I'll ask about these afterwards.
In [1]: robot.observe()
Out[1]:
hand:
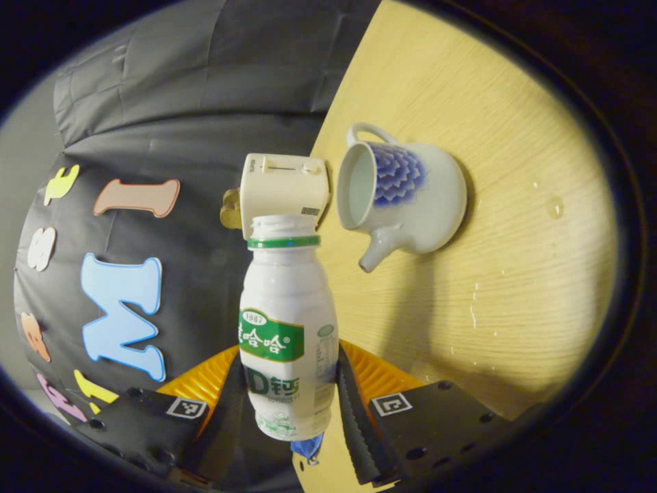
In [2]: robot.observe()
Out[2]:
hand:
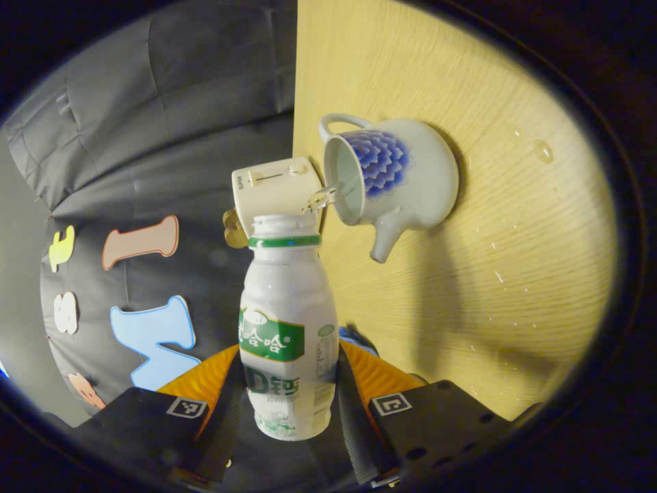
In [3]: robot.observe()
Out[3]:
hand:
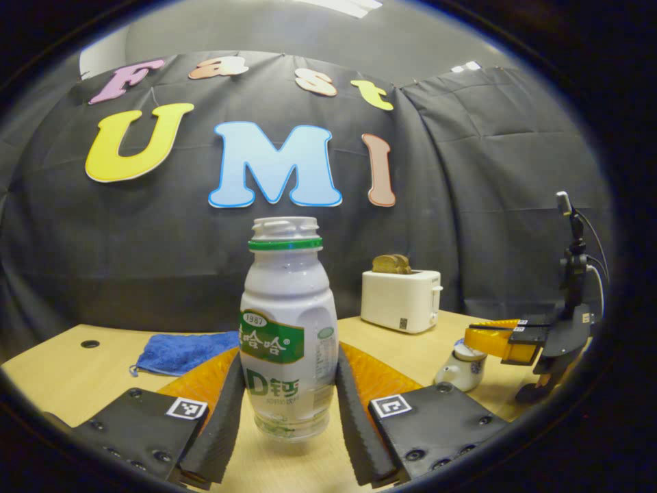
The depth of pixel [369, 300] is 61 cm.
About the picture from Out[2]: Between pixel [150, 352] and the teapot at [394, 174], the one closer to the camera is the teapot at [394, 174].
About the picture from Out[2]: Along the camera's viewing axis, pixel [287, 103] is 60 cm out.
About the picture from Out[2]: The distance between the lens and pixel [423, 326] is 21 cm.
